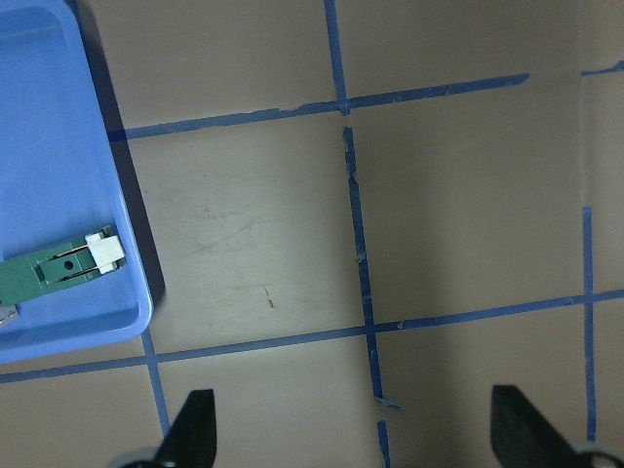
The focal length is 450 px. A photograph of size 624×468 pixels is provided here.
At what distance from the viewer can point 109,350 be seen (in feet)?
1.60

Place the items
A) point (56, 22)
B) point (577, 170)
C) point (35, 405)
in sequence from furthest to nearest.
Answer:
1. point (35, 405)
2. point (577, 170)
3. point (56, 22)

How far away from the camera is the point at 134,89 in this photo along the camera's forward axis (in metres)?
0.43

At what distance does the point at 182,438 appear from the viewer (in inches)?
4.57

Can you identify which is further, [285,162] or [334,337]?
[334,337]

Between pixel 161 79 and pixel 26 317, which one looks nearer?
pixel 161 79

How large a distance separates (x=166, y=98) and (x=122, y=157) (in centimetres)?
7.3

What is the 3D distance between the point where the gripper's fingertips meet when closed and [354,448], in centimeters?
40.8

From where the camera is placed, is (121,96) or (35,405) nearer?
(121,96)

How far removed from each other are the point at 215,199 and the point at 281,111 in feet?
0.36

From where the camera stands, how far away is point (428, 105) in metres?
0.45

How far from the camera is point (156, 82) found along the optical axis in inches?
17.10

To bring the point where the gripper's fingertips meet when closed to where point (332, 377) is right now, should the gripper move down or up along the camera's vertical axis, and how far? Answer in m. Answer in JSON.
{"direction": "down", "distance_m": 0.102}

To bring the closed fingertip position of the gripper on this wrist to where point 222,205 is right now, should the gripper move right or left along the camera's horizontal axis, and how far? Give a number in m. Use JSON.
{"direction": "left", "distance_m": 0.107}

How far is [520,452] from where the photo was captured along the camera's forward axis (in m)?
0.12

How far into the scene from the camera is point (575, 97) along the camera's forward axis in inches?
17.64

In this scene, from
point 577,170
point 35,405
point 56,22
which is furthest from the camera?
point 35,405

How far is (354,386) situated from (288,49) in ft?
1.19

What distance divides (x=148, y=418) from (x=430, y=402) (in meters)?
0.32

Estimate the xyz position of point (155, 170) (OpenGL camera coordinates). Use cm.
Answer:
(-16.1, 6.3, -45.1)

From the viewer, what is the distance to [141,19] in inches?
16.64

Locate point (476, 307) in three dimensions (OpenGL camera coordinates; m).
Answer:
(0.174, -0.081, -0.489)

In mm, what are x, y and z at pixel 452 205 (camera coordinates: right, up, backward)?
(141, 29, -466)

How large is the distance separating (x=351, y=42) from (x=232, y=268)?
25.5cm

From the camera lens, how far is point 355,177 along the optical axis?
45.8 centimetres

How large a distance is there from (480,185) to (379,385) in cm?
24.4

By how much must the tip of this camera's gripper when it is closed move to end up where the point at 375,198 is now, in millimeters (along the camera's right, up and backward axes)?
(49, 94, -302)
